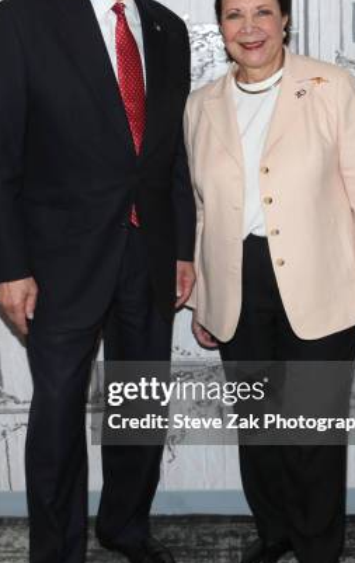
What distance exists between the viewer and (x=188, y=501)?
9.57ft

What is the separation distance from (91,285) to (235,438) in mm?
1023

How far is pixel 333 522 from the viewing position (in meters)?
2.28

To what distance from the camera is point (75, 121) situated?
205 cm

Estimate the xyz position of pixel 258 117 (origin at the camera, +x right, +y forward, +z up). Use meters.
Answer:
(0.22, 2.13, 0.44)

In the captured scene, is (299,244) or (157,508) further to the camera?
(157,508)

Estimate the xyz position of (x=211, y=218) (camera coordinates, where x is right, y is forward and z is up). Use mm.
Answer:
(93, 2202, 174)

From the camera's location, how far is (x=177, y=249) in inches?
93.7

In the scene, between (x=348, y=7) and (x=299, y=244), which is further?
(x=348, y=7)

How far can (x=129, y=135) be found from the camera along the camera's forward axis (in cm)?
209

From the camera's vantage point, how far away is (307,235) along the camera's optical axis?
2070 millimetres

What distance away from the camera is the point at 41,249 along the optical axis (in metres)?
2.15

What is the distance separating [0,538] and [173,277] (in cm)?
115

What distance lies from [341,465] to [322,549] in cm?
24

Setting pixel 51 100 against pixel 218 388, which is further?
pixel 218 388

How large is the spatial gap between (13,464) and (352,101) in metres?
1.78

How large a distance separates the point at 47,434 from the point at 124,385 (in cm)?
43

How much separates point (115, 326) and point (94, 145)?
58cm

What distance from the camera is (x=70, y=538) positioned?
2253 millimetres

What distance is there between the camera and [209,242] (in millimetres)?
2229

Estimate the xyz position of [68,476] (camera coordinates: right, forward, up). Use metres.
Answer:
(-0.30, 2.21, -0.53)
